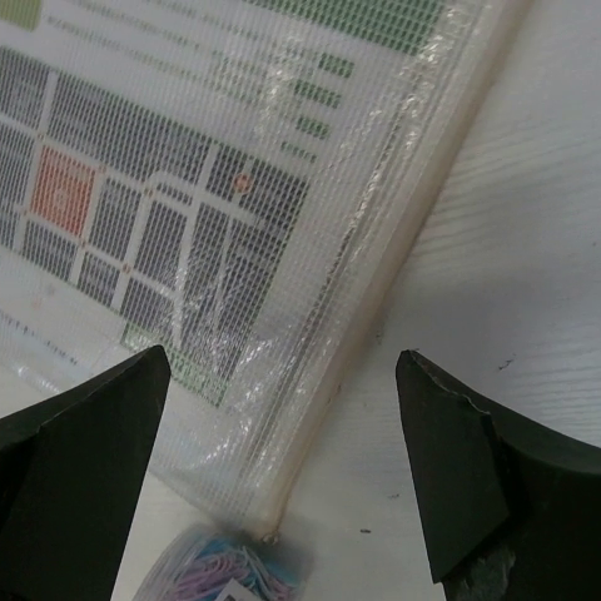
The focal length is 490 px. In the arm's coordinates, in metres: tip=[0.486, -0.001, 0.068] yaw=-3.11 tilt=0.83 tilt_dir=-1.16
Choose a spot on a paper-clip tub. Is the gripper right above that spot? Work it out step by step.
Paper-clip tub: pixel (234, 569)
Going straight down, the gripper lands at: (335, 334)
Gap right in the image ~ -0.032 m
Gap up in the image ~ -0.094 m
Image right, in the arm's axes = (cos(yaw), sin(yaw)) = (cos(-3.11), sin(-3.11)) = (-1.000, -0.032)
Image up, in the arm's axes = (-sin(yaw), cos(yaw)) = (0.032, -1.000)
Move = gap right * image right + gap up * image up = -0.032 * (-1.000, -0.032) + (-0.094) * (0.032, -1.000) = (0.029, 0.095) m
New position = tip + move = (0.486, -0.001) + (0.029, 0.095) = (0.515, 0.094) m
Distance to move = sqrt(0.029**2 + 0.095**2) = 0.099 m
Lined up (within 0.02 m)? 0.099 >= 0.02, so no
